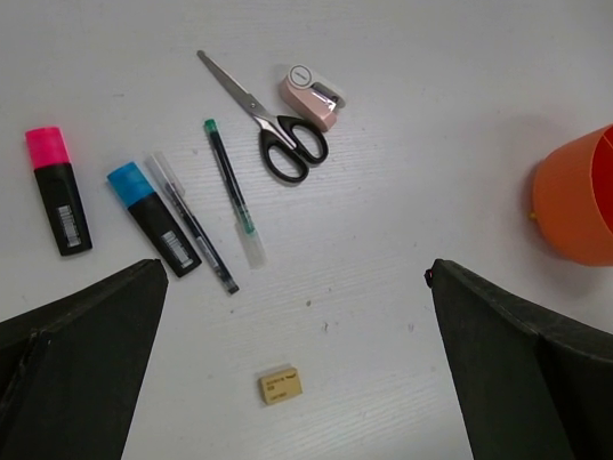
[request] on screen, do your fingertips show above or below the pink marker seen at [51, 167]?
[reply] Below.
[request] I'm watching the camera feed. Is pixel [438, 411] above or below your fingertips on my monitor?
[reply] Below.
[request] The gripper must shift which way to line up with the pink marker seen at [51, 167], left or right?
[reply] Left.
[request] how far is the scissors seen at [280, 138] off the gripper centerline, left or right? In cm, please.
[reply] 2.6 cm left.
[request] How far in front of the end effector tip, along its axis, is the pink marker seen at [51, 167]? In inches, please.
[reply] Roughly 6.8 in.
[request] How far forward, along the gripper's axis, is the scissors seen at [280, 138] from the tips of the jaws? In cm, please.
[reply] Roughly 24.7 cm.
